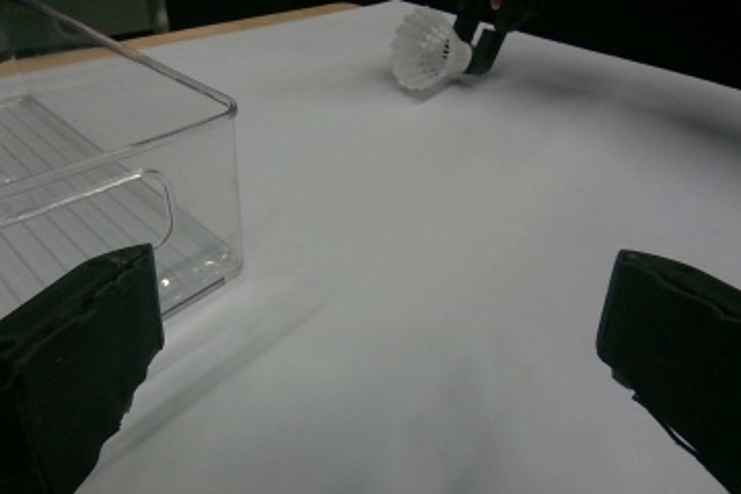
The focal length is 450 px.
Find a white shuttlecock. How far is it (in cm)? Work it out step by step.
Location: (429, 52)
Edge pixels: (395, 78), (451, 29)
Span in the image = sqrt((451 - 395)**2 + (78 - 29)**2) = 74 px
Real span ~ 5.9 cm
Distance from the camera = focal length * real span / span in the image = 450 * 5.9 / 74 = 35.9 cm
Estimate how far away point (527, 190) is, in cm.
28.2
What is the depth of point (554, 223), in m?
0.257
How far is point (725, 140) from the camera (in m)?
0.365
